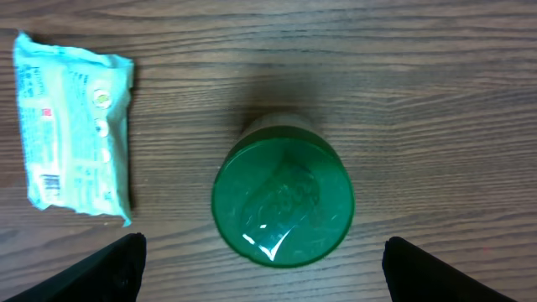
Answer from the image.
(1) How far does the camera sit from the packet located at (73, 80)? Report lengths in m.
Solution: 0.174 m
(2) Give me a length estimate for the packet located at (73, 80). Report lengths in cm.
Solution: 11.9 cm
